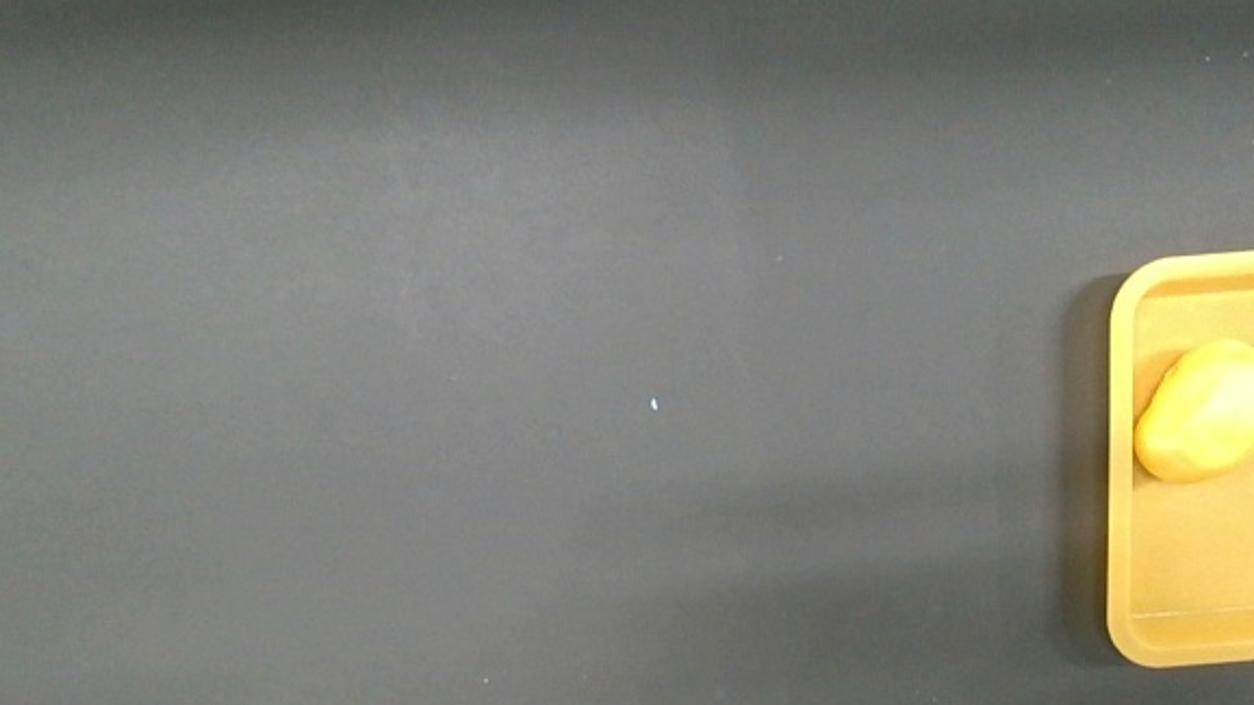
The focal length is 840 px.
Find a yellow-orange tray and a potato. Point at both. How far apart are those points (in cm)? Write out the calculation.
Yellow-orange tray: pixel (1187, 556), depth ≈ 55.9 cm
Potato: pixel (1207, 411), depth ≈ 48.9 cm
Gap in the image plane ≈ 10.0 cm
Depth gap = 55.9 - 48.9 = 7.0 cm
Distance = √(gap in the image plane² + depth gap²) = √(10.0² + 7.0²) = 12.2 cm
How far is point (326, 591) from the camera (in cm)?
55.8
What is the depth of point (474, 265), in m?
0.526
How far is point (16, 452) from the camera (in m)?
0.541
